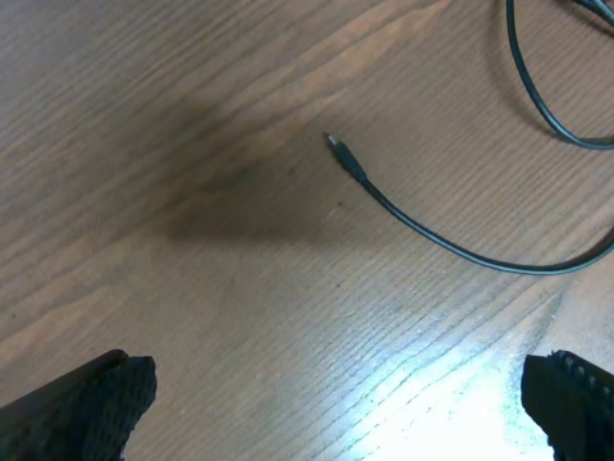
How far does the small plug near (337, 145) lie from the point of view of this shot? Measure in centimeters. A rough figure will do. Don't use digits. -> Twenty-five centimetres
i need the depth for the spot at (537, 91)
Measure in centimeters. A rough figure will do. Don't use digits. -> Twenty-four centimetres
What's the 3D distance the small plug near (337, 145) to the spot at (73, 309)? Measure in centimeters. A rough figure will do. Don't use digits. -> Eighteen centimetres
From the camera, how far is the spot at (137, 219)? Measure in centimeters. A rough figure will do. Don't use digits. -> Twenty-six centimetres
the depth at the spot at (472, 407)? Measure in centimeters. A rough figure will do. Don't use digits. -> Twenty-three centimetres
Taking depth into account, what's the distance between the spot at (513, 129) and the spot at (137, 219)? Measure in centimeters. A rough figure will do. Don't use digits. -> Twenty-four centimetres
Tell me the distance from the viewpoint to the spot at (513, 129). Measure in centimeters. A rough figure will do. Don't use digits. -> Twenty-five centimetres
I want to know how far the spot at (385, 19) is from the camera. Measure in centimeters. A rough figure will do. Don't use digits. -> Twenty-six centimetres
